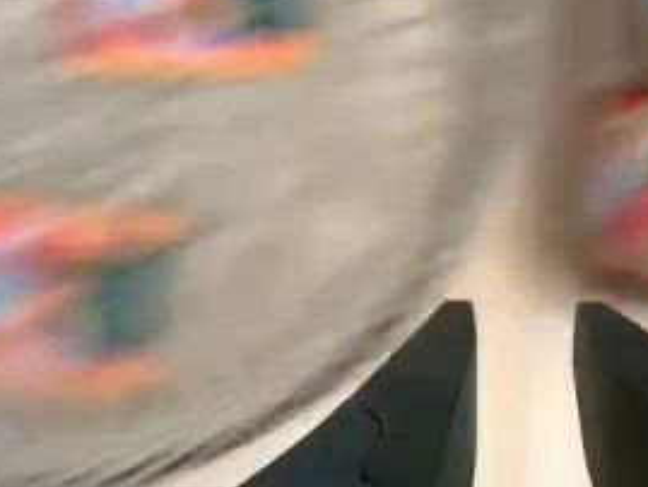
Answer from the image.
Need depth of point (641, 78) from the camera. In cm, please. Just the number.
26.5
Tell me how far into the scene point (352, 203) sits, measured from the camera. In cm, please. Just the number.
30.5
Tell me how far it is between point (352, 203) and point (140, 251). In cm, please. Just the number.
8.0
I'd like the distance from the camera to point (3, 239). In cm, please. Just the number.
29.8
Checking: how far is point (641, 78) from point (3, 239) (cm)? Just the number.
23.5
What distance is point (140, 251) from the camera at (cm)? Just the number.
30.3
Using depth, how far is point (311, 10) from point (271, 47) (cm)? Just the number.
2.1
